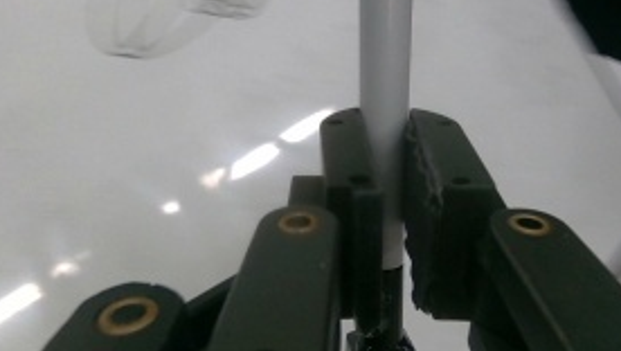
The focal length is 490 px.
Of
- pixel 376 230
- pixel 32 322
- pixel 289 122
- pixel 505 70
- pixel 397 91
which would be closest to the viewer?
pixel 376 230

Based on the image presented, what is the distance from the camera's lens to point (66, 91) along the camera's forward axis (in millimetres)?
187

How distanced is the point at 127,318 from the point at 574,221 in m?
0.269

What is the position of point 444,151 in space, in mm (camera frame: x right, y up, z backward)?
(27, 5, -96)

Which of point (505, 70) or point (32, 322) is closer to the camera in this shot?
point (32, 322)

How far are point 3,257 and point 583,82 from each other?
0.322 m

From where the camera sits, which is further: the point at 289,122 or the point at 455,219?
the point at 289,122

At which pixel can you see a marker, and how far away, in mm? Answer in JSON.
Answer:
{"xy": [385, 30], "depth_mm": 102}

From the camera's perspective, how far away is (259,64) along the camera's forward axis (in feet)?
0.720

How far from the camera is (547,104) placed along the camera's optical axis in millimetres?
285

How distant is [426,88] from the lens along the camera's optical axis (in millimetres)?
251

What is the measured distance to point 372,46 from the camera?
4.10 inches

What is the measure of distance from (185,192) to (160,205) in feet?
0.034

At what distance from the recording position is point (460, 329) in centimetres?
22.0

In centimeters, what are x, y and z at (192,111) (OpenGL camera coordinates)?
(-4.7, 2.6, -20.2)

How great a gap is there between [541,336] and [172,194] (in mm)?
155

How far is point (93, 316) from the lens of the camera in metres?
0.065

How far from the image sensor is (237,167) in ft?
0.665
